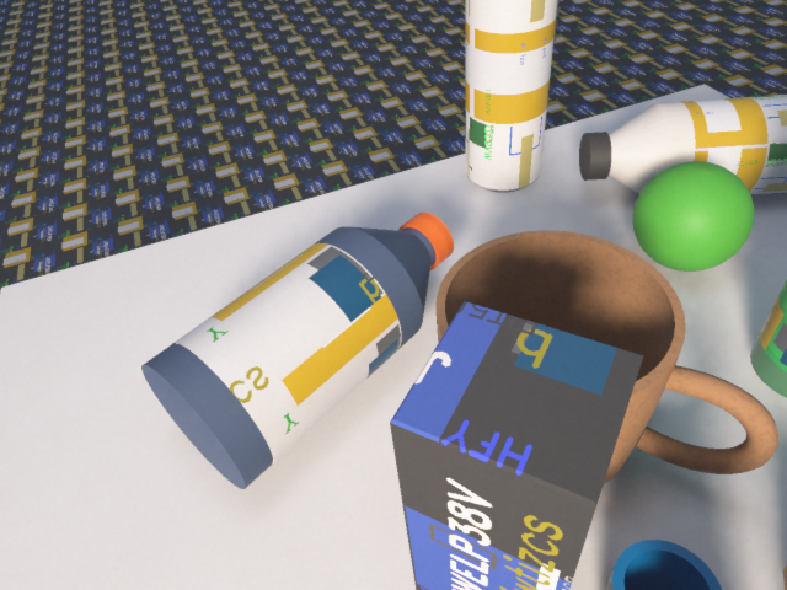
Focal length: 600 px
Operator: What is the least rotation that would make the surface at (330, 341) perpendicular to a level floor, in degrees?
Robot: 37
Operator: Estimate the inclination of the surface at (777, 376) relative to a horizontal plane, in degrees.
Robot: 90
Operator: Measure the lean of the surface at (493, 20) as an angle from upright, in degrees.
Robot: 0
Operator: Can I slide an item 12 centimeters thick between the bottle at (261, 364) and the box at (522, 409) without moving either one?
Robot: No
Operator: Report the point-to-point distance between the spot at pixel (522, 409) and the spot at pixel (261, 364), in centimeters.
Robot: 13
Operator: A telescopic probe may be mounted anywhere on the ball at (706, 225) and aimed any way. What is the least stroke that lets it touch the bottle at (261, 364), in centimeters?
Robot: 10
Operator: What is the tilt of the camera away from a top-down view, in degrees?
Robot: 46
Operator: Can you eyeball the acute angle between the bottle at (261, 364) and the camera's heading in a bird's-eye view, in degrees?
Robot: 47
